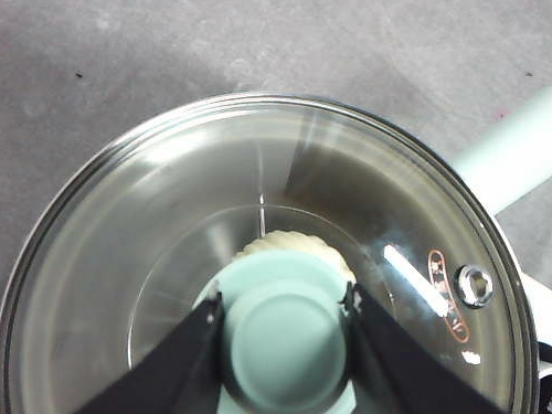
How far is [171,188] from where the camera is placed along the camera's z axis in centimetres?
17.0

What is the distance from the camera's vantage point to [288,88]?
32.2cm

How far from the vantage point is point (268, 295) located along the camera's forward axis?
0.357 feet

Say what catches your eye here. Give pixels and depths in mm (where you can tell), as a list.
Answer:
- green lid knob [286, 337]: 107 mm
- glass lid [145, 250]

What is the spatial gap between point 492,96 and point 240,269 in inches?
10.75

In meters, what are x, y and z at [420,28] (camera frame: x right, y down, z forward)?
(0.098, -0.121, 0.334)

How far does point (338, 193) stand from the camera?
179 millimetres

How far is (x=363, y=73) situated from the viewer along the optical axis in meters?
0.326

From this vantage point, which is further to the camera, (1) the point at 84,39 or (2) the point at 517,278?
(1) the point at 84,39

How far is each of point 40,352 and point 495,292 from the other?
0.458ft

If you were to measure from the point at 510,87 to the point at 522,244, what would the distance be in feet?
0.343

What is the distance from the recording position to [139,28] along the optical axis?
32.3 cm

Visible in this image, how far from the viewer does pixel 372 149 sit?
0.562 feet

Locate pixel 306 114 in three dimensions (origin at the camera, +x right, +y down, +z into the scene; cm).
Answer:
(1.0, -3.2, 16.9)

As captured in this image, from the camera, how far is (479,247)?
0.163 metres

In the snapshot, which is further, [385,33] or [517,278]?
[385,33]

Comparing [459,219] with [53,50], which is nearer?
[459,219]

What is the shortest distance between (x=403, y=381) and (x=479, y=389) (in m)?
0.094
